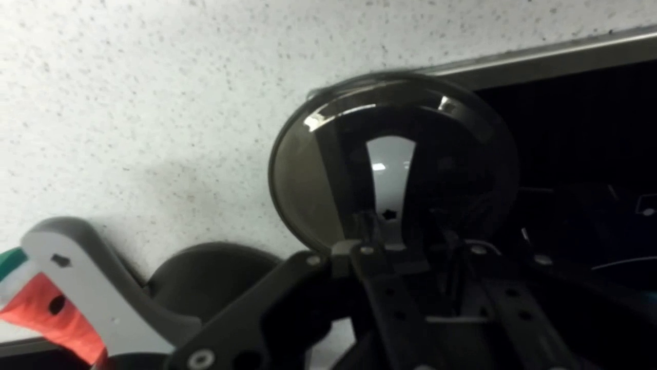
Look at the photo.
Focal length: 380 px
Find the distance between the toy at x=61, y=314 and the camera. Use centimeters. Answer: Approx. 20 centimeters.
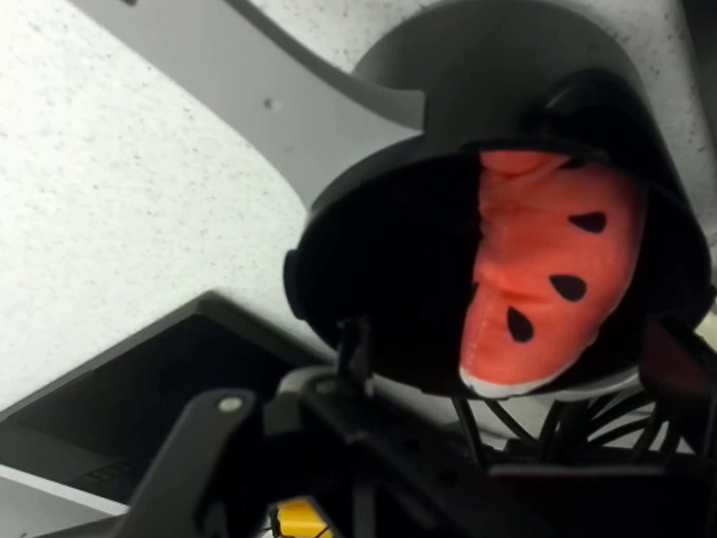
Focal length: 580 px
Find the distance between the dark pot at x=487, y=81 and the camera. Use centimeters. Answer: Approx. 13 centimeters.
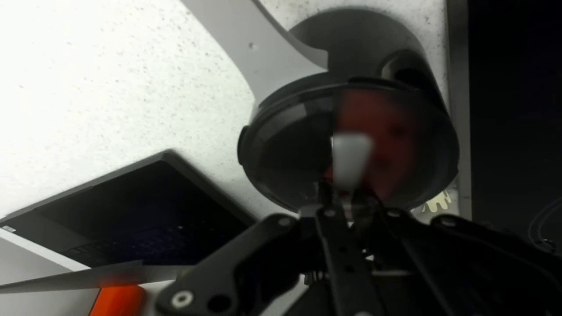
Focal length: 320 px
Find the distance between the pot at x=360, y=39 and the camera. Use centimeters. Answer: Approx. 16 centimeters.
